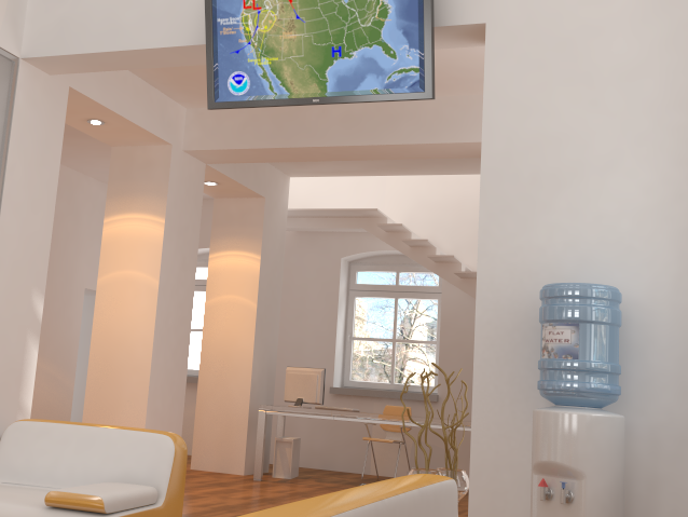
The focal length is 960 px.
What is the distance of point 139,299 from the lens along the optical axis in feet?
27.3

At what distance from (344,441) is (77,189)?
14.9ft

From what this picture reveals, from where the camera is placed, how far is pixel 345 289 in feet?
40.7

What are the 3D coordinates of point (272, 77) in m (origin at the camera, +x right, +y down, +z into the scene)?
(-0.42, -1.07, 5.61)

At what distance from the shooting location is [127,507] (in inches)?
155

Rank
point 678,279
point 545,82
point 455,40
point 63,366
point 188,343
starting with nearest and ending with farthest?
point 678,279, point 545,82, point 455,40, point 188,343, point 63,366

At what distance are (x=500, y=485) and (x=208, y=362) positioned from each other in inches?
234

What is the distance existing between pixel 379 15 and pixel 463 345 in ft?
22.2

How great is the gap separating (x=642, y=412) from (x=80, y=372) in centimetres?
936

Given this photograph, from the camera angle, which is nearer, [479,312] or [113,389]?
[479,312]

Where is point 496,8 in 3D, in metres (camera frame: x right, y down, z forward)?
(0.85, -1.40, 5.37)

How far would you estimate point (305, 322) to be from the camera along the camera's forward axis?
40.1ft

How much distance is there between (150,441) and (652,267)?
261 centimetres

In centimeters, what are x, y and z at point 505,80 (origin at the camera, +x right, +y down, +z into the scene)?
(88, -98, 529)

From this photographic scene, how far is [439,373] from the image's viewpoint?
11623 mm

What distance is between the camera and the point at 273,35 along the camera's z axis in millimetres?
5582

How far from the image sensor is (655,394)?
482 cm

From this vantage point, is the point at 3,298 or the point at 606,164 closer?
the point at 606,164

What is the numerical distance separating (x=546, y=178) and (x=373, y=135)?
3.13 meters

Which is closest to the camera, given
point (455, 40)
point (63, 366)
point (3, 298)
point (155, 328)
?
point (455, 40)

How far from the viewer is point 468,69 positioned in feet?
24.0

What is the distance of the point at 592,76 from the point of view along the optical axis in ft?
16.9

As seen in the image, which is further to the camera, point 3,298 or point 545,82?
point 3,298
